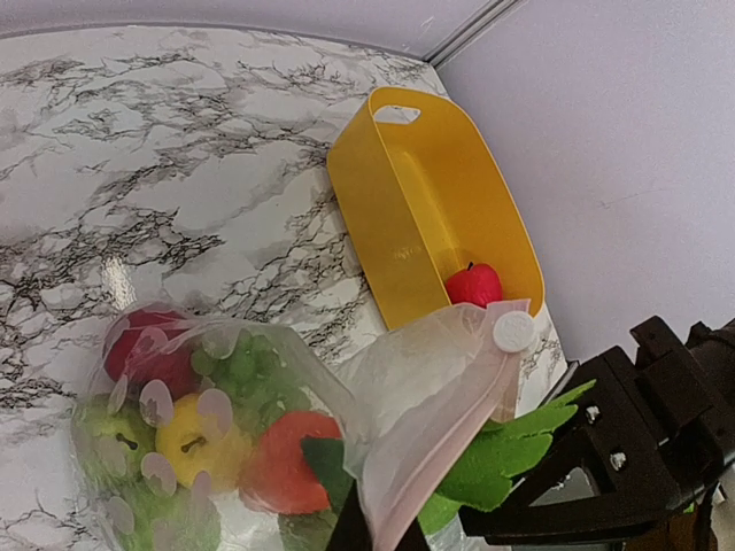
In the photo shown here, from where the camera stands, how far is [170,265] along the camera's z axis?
32.0 cm

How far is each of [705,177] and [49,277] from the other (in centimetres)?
87.4

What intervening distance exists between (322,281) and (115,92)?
0.319 metres

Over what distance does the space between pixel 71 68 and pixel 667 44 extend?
0.867 metres

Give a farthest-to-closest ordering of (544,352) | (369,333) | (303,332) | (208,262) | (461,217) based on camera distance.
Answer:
1. (544,352)
2. (461,217)
3. (369,333)
4. (303,332)
5. (208,262)

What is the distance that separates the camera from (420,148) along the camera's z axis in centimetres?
55.2

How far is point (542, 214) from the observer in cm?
71.3

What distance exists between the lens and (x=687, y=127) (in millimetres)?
469

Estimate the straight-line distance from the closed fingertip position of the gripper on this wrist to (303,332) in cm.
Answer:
30.1

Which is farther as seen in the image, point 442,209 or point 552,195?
point 552,195

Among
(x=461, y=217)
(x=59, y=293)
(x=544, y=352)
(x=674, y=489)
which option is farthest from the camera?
(x=544, y=352)

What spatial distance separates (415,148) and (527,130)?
11.54 inches

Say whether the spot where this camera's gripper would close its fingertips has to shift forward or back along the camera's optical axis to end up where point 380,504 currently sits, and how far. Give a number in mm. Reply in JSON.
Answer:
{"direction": "back", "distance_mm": 20}

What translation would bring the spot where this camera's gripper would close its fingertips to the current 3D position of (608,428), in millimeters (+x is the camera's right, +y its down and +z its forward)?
(80, -3, 18)

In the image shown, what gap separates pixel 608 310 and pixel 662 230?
19.0 centimetres

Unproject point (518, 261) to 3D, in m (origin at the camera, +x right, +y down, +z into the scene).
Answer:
(0.194, -0.030, 0.500)

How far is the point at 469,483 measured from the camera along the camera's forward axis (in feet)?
0.300

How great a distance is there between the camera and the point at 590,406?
0.122 metres

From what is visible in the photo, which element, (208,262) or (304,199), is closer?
(208,262)

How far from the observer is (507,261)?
51.2 centimetres

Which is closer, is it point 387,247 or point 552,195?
point 387,247

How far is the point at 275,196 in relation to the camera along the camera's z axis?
41.2 centimetres

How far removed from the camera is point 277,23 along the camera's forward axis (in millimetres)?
504

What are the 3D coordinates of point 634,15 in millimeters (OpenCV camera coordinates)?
(459, -474, 464)

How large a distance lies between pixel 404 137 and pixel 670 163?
0.463 m

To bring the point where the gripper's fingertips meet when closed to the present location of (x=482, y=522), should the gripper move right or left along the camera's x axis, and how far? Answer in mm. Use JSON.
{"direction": "right", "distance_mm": 38}

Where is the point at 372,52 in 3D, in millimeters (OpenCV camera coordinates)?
(-4, -422, 623)
